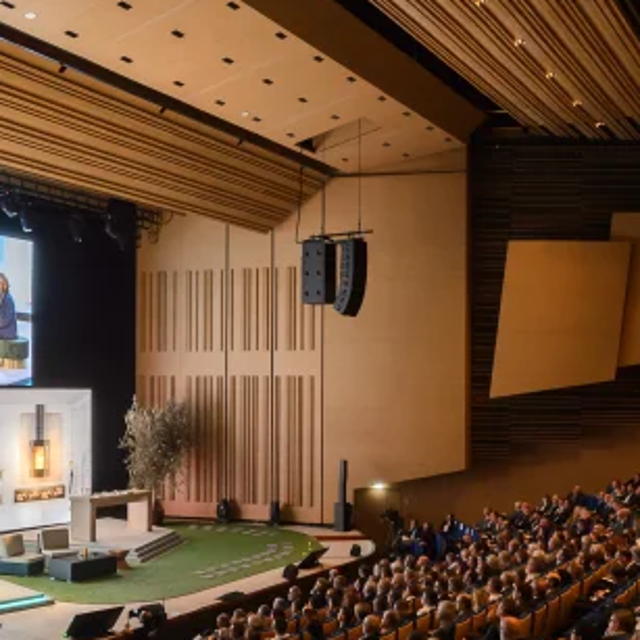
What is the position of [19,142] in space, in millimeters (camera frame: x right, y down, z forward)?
(-4431, -2592, 14382)

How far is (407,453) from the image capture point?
19979 millimetres

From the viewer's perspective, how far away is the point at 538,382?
18.2 m

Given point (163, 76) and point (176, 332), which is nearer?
point (163, 76)

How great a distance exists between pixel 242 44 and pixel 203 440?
36.3 ft

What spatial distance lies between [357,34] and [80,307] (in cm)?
970

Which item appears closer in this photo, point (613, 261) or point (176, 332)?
point (613, 261)

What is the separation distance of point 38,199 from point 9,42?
25.0 ft

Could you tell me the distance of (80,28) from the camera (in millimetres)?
11539

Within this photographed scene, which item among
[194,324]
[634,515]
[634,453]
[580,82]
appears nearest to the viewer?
[634,515]

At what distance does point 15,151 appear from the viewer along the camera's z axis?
48.9ft

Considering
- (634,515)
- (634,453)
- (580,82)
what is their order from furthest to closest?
1. (634,453)
2. (580,82)
3. (634,515)

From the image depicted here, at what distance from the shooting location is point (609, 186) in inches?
742

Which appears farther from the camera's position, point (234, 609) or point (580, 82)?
point (580, 82)

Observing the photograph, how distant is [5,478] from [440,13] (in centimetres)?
1246

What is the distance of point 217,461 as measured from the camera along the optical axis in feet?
71.1

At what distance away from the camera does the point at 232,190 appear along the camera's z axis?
19.0m

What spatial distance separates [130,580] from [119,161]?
6835mm

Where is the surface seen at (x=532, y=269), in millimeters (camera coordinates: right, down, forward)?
(3992, -915, 18370)

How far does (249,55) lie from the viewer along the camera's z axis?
43.5 feet

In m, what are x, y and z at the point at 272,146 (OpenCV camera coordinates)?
(-0.90, -3.20, 18.29)

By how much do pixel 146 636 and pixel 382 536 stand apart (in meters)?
9.69

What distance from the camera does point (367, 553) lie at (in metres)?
17.7
